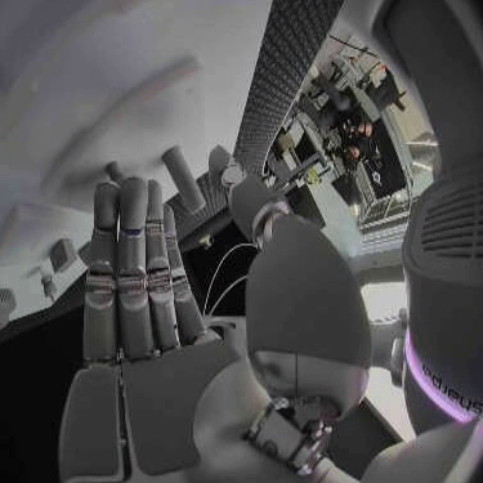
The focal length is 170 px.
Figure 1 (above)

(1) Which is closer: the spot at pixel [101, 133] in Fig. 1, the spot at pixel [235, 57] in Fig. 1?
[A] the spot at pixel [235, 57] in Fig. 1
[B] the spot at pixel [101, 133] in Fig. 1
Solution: B
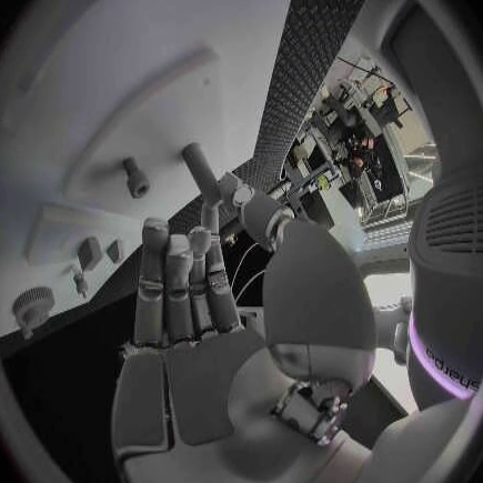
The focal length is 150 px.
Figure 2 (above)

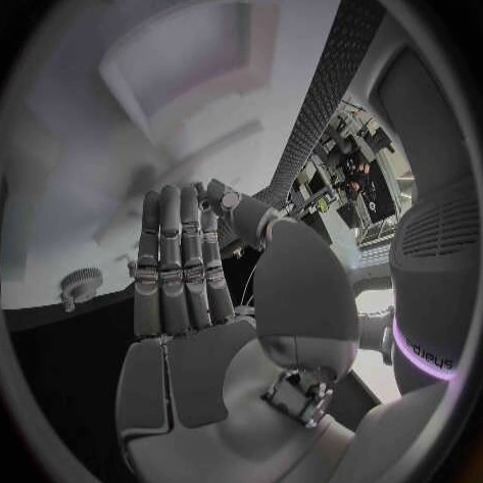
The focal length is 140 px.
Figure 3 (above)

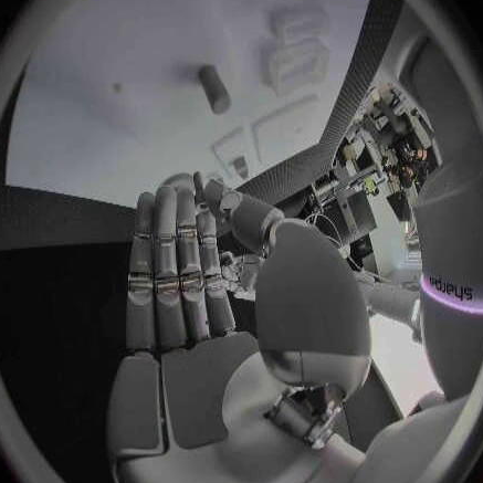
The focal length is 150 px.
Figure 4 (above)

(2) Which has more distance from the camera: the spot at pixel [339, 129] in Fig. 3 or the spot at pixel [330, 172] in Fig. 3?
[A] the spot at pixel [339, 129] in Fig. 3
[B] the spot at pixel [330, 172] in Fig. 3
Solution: B
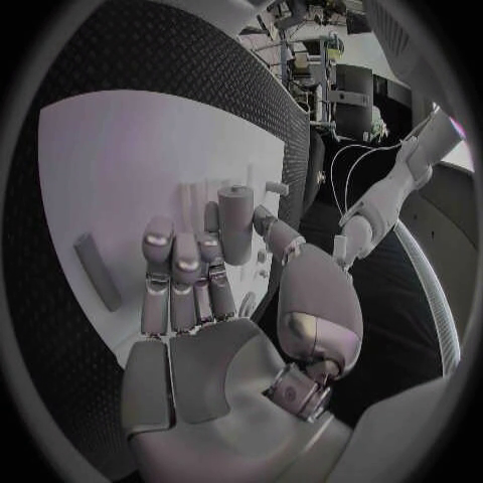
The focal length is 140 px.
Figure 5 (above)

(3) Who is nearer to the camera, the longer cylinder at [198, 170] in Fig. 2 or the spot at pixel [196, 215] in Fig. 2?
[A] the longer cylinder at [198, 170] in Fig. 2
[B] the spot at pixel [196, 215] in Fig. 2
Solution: A
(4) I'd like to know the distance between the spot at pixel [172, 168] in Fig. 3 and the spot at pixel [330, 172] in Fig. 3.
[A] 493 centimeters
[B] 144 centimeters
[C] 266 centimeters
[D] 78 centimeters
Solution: C
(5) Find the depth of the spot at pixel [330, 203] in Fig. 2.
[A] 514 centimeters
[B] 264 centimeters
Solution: B
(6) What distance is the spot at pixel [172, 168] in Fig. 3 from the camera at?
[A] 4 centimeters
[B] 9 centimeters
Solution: B
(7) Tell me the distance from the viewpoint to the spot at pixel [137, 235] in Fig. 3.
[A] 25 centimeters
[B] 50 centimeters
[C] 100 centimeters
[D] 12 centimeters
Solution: D
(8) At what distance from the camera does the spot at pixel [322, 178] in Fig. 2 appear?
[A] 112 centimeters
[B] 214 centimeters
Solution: A
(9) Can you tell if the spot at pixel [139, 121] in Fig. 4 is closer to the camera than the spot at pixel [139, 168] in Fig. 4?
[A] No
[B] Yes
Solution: B
